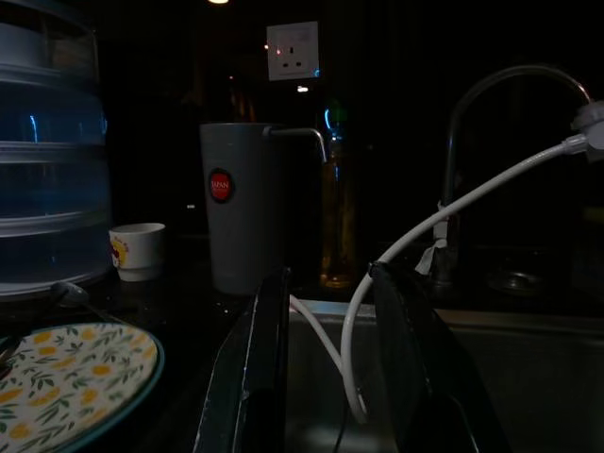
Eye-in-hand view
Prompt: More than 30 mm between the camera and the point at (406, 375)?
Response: yes

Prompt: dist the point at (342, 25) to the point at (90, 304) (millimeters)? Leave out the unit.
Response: 545

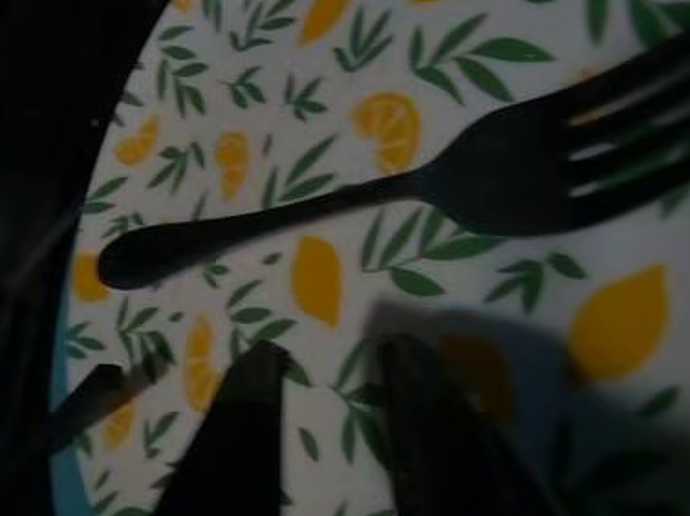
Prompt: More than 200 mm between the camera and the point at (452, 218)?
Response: no

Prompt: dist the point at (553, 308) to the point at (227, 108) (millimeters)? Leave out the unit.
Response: 117

